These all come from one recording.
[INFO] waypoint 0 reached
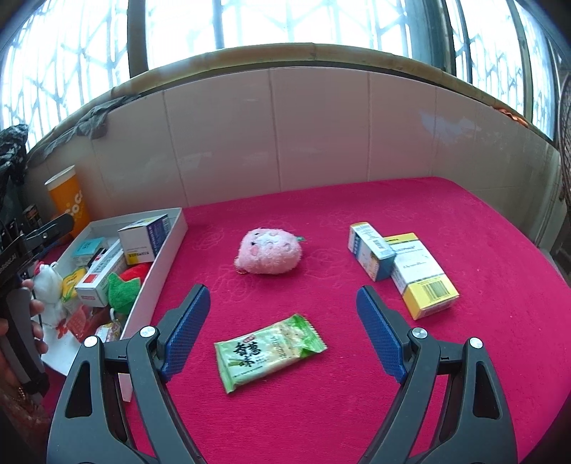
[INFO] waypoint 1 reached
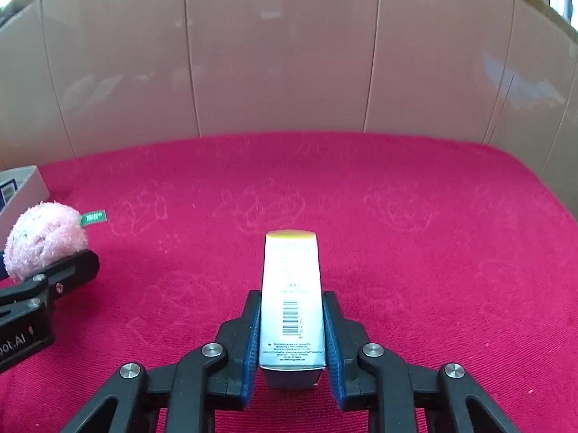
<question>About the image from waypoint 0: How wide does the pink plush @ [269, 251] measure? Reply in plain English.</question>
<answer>Around 7.2 cm across.</answer>
